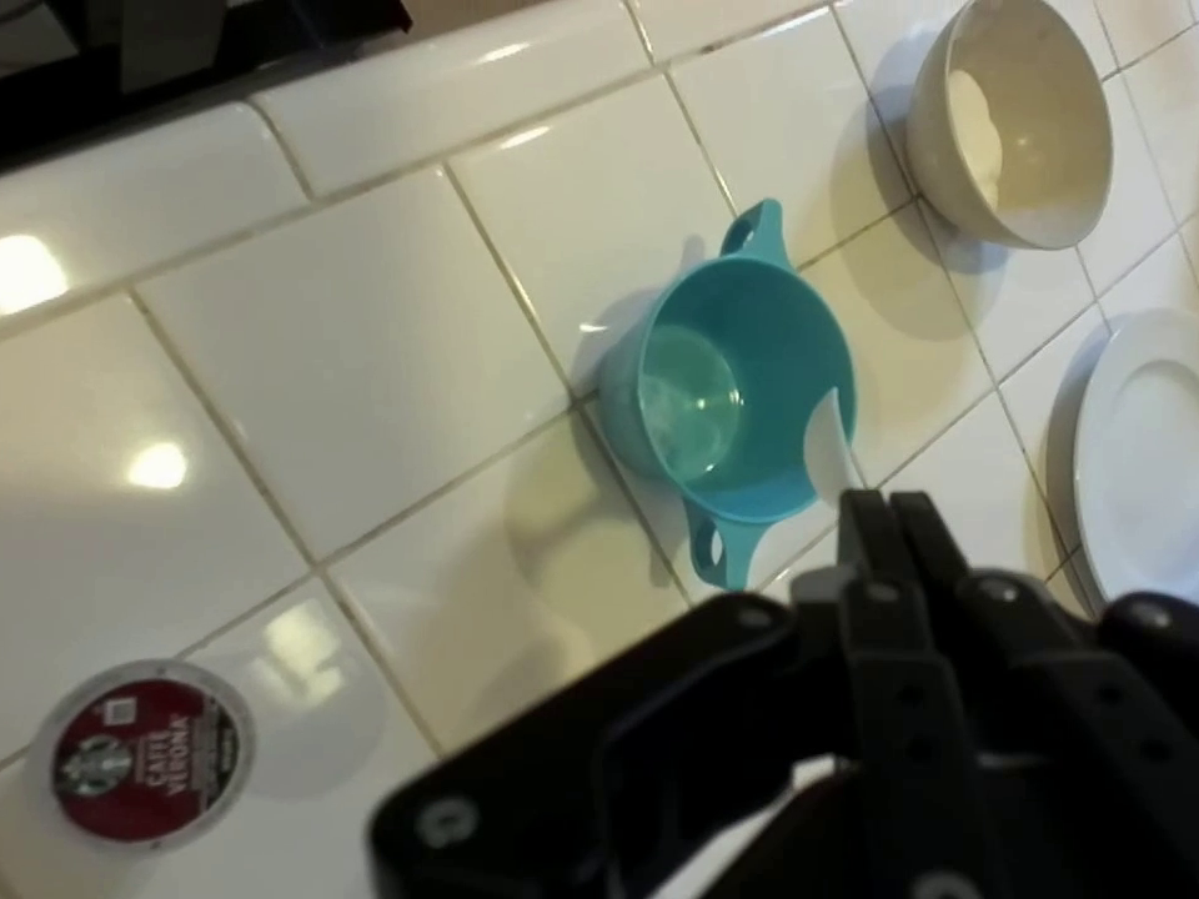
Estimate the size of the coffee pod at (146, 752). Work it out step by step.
Actual span ≈ 4.8 cm
Edge pixels: (79, 688), (217, 819)
Apparent span = √((217 − 79)² + (819 − 688)²) = 190 px
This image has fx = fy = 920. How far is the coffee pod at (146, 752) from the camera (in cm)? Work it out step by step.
Depth = focal length × actual span / apparent span = 920 × 4.8 / 190 = 23.2 cm
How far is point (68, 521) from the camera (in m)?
0.265
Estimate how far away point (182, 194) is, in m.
0.285
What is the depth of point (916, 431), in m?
0.463
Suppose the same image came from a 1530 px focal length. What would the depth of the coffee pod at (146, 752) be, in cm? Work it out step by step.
Depth = focal length × actual span / apparent span = 1530 × 4.8 / 190 = 38.7 cm
